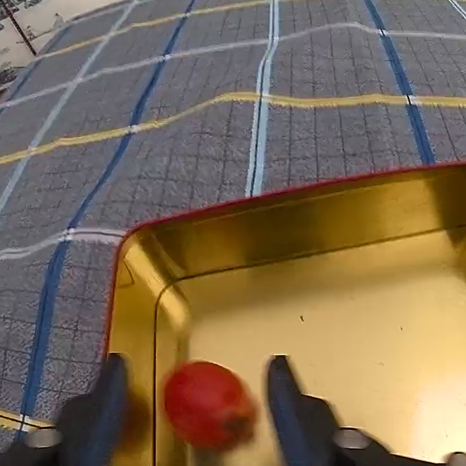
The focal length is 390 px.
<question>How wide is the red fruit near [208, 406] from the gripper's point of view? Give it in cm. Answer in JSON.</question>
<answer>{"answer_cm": 2.9}</answer>
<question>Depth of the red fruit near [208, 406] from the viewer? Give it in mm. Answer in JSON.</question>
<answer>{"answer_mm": 127}</answer>
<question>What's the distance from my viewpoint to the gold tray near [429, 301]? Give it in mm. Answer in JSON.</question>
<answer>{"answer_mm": 146}</answer>
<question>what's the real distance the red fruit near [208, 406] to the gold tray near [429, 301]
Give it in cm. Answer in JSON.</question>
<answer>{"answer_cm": 10.4}</answer>
